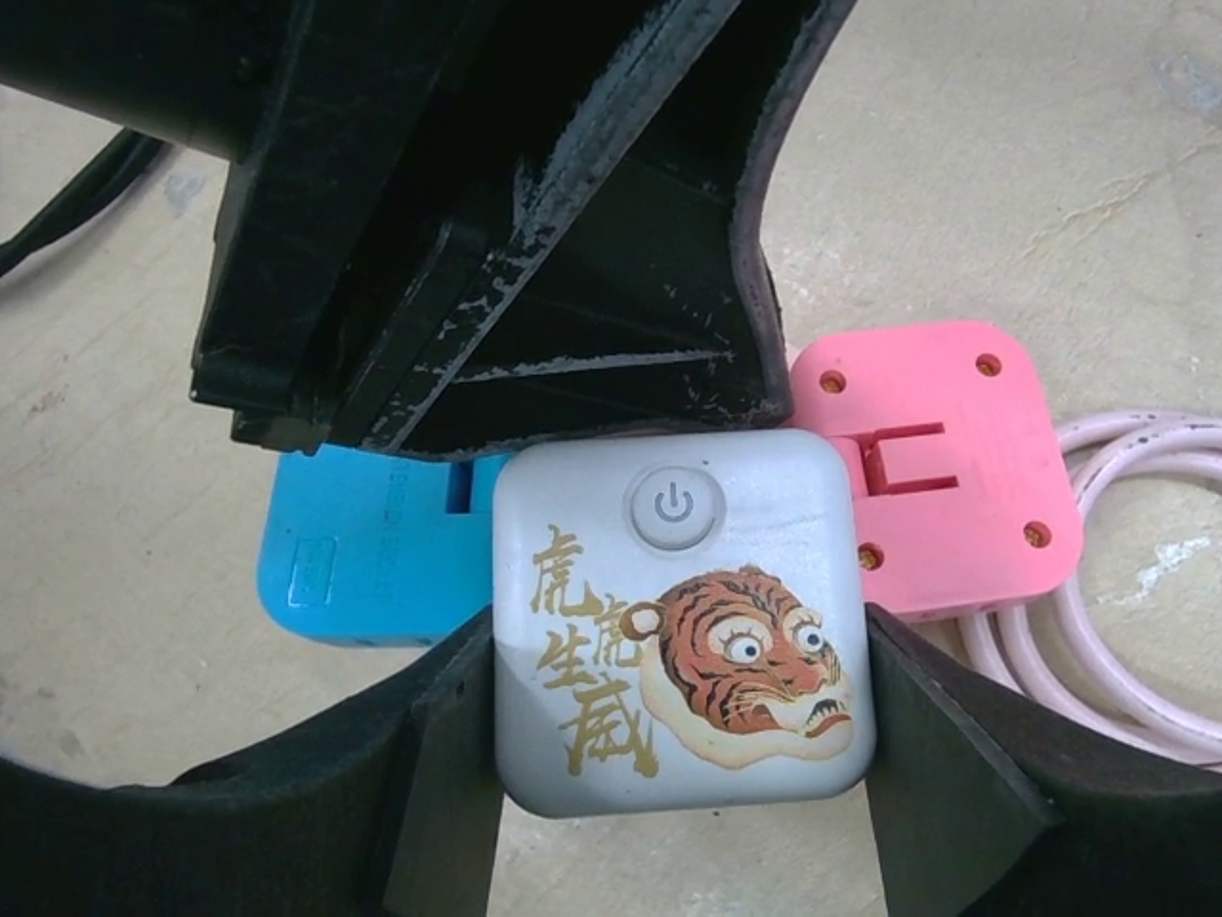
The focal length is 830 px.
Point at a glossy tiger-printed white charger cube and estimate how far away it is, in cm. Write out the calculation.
Location: (680, 639)
Edge pixels: (665, 435), (690, 807)
Apparent span = sqrt((690 - 665)^2 + (807 - 435)^2) = 373 px
Physical span: about 5.4 cm
Distance = focal length * physical span / apparent span = 830 * 5.4 / 373 = 12.0 cm
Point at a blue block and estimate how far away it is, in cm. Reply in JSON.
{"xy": [377, 539], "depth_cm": 16.6}
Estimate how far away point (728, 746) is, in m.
0.117
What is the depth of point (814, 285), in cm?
23.6
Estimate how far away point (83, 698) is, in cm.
25.3
